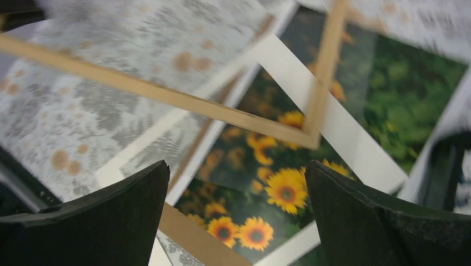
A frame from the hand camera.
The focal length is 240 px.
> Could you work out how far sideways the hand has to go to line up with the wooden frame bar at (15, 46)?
left 26 centimeters
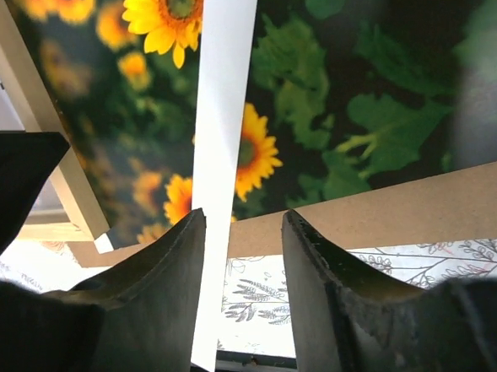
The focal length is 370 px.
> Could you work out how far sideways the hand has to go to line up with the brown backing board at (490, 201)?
right 10 centimeters
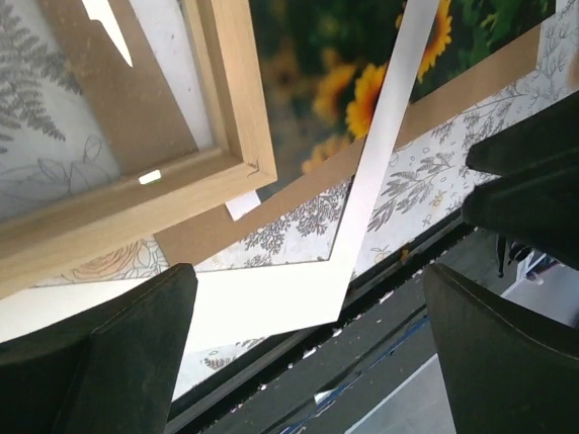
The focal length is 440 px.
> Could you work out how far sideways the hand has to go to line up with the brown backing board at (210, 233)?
left 5 centimeters
